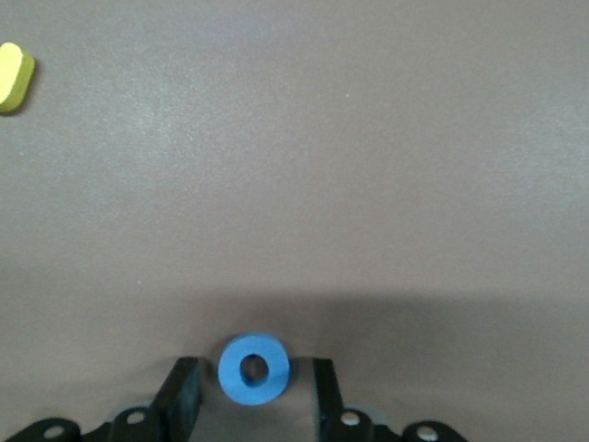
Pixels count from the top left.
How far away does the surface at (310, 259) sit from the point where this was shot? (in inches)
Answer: About 6.3 in.
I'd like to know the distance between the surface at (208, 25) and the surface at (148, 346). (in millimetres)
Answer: 120 mm
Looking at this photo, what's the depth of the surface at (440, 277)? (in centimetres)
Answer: 16.2 cm from the camera.
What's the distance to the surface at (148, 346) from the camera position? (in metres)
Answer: The surface at (148, 346) sits about 0.156 m away.
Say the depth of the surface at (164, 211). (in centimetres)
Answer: It's roughly 15.7 cm from the lens.
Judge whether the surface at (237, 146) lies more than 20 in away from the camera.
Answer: No.
